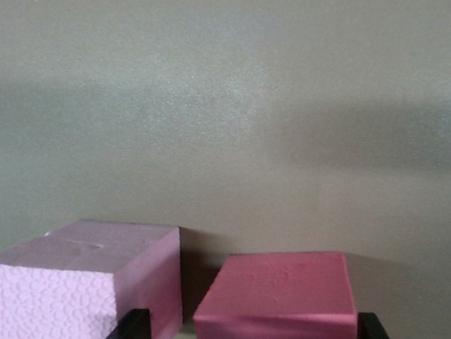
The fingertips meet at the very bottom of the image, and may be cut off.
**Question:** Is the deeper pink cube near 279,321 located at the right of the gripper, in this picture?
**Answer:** yes

